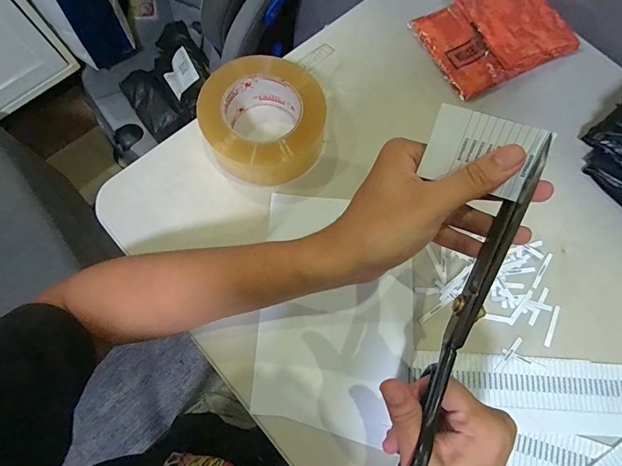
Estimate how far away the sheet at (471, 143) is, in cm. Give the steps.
Edges: (428, 139), (532, 168)
True size ≈ 6.6 cm
Size in pixels = √((532 − 428)² + (168 − 139)²) = 108 px
Focal length ≈ 350 px
Depth = focal length × true size / size in pixels = 350 × 6.6 / 108 = 21.4 cm
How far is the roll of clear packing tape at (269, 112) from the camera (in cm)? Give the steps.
Edges: (264, 55), (264, 187)
True size ≈ 13.8 cm
Size in pixels = 187 − 55 = 132 px
Depth = focal length × true size / size in pixels = 350 × 13.8 / 132 = 36.6 cm
